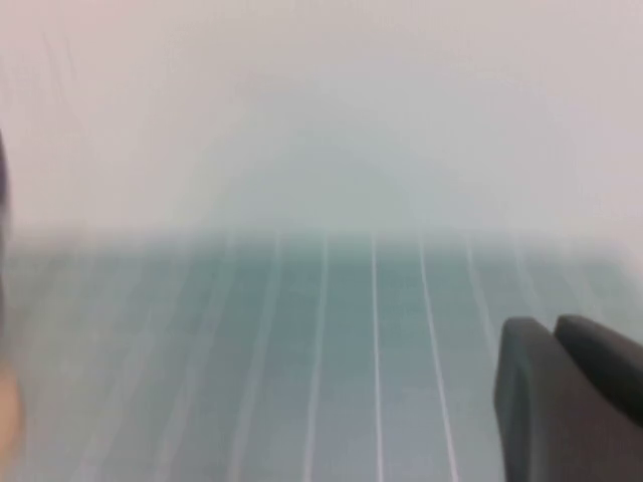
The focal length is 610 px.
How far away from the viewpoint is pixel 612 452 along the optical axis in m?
0.07

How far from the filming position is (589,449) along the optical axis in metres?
0.07

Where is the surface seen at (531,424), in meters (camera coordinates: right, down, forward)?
(0.029, 0.023, 0.081)

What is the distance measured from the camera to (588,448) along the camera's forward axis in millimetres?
74

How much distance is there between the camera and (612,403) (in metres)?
0.09

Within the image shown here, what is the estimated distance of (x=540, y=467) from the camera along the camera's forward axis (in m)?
0.07

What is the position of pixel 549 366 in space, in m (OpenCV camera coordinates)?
(0.036, 0.018, 0.095)

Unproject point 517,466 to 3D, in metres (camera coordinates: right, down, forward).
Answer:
(0.024, 0.026, 0.073)

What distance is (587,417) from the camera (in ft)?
0.27

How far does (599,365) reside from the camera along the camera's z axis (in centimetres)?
9.4

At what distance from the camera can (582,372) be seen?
0.306 ft

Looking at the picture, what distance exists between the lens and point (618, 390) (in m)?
0.09
